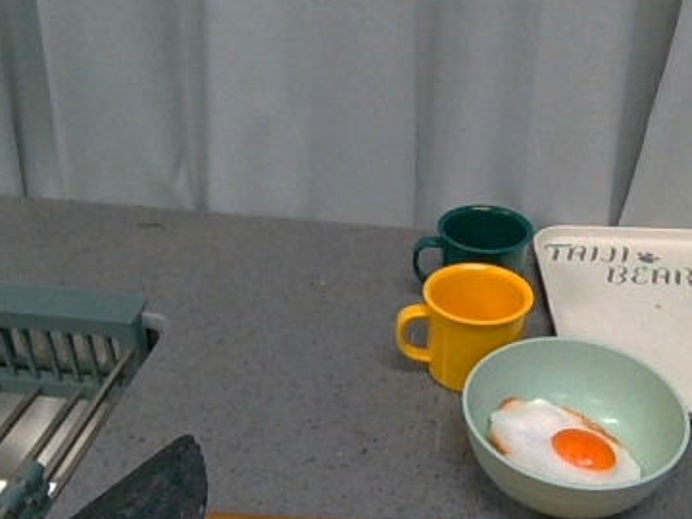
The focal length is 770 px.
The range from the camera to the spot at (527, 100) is 26.8 in.
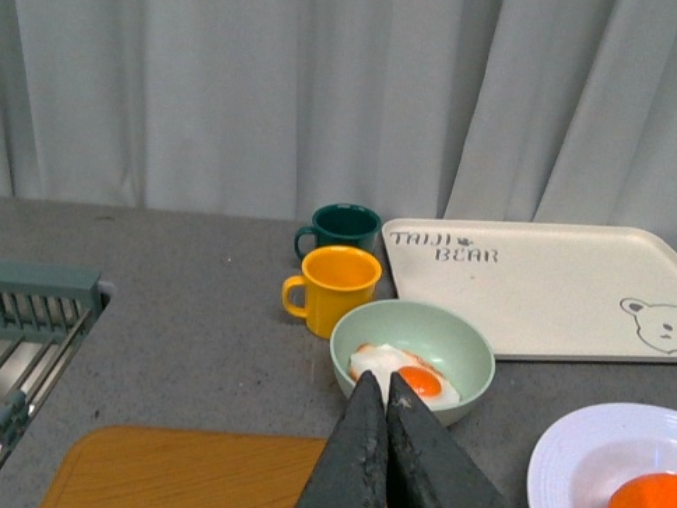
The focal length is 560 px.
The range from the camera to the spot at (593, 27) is 25.6 in.
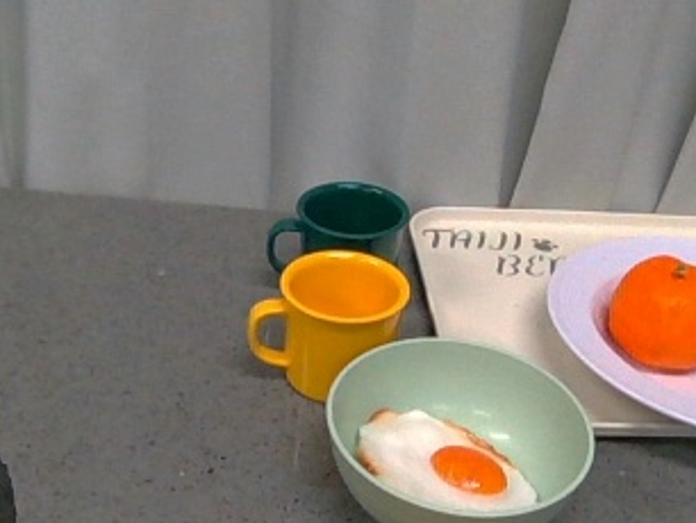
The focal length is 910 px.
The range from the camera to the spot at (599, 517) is 19.3 in.
